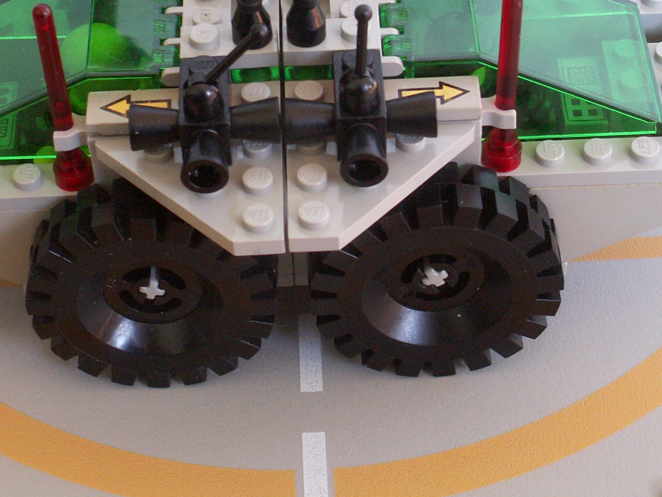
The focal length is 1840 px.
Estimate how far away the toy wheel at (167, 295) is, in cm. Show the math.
Edges: (26, 284), (277, 284)
True size ≈ 4.3 cm
Apparent size = 277 − 26 = 251 px
Distance = focal length × true size ÷ apparent size = 1840 × 4.3 ÷ 251 = 31.5 cm
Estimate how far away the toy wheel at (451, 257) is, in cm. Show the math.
Edges: (307, 275), (562, 275)
True size ≈ 4.4 cm
Apparent size = 562 − 307 = 255 px
Distance = focal length × true size ÷ apparent size = 1840 × 4.4 ÷ 255 = 31.7 cm
